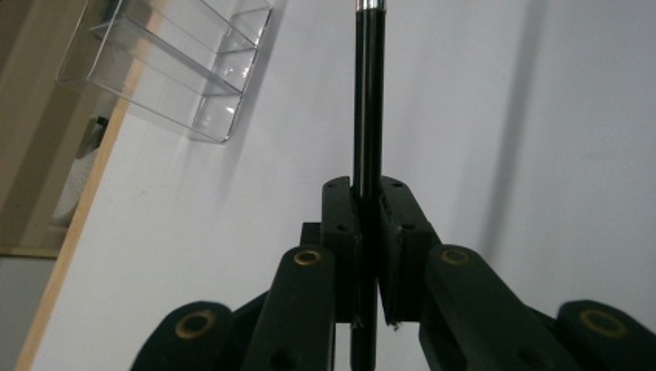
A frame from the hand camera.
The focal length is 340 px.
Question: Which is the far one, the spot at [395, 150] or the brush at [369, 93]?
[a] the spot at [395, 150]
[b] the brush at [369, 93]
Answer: [a] the spot at [395, 150]

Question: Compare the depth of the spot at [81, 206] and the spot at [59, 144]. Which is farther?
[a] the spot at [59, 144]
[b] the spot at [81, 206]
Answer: [a] the spot at [59, 144]

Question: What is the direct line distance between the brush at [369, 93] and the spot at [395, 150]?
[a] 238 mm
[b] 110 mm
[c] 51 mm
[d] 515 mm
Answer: [b] 110 mm

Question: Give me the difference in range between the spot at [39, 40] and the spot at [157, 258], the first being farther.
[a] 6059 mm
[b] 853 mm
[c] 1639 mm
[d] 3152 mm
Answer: [b] 853 mm

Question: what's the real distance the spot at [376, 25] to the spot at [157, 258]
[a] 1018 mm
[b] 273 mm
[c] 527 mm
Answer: [b] 273 mm

